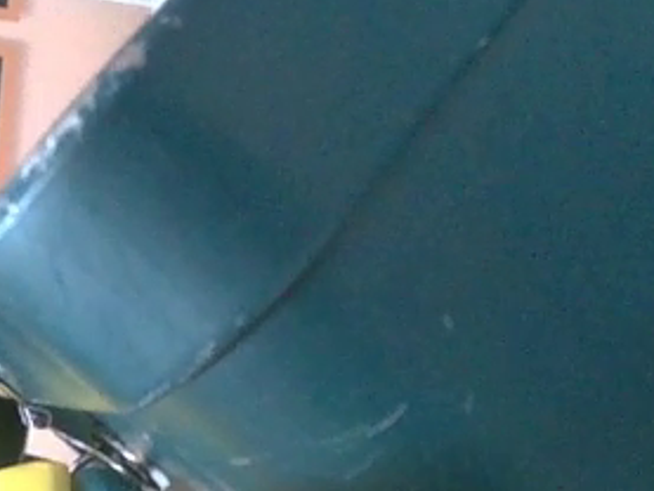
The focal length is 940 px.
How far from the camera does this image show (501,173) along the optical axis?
7.0cm

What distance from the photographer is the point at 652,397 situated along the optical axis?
0.072 metres

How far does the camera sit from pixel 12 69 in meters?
0.743

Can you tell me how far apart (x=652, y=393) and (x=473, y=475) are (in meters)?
0.014

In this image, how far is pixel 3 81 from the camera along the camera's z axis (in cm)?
73.6

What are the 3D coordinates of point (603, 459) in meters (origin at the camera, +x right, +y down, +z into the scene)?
(0.020, 0.016, 0.073)

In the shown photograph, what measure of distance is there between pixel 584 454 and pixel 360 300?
20 mm

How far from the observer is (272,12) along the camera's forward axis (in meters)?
0.068

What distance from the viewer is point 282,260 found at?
6.8 centimetres

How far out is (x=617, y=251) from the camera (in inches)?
2.82

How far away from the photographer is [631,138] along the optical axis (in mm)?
71

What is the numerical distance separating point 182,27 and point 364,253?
2.1 centimetres

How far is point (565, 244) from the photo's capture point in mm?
71

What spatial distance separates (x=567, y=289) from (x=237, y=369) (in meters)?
0.025

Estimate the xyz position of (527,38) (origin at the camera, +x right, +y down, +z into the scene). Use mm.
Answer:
(14, -14, 70)

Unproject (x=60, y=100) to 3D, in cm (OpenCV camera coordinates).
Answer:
(-21.9, -12.0, 75.1)
